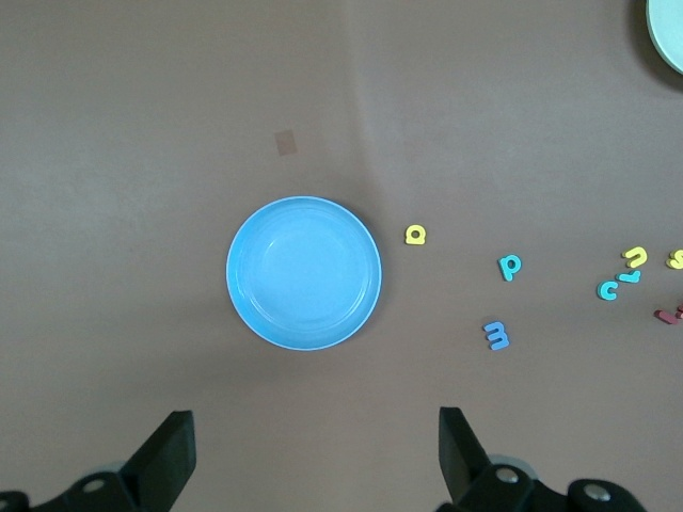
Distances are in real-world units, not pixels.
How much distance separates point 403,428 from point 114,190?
1.659 feet

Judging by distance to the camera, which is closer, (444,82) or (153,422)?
(444,82)

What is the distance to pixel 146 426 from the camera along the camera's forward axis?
0.583 m

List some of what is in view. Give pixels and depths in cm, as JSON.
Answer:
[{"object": "blue plate", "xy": [305, 273], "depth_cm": 54.4}]

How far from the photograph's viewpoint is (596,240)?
0.531 m

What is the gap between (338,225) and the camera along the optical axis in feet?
1.744

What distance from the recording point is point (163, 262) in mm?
553

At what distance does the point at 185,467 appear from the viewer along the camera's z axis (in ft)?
0.467

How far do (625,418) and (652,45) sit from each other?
48.1cm

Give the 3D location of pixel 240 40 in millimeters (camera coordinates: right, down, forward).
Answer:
(-131, -277, 515)

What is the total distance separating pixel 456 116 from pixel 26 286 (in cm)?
61.9

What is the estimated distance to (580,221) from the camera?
20.81 inches

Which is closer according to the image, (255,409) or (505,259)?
(505,259)

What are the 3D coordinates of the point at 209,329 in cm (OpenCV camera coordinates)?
(-18.4, 9.3, 56.2)

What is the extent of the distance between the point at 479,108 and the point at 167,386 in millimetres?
559

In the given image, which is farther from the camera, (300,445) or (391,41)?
(300,445)

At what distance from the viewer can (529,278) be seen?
540 mm

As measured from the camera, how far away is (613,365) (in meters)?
0.550
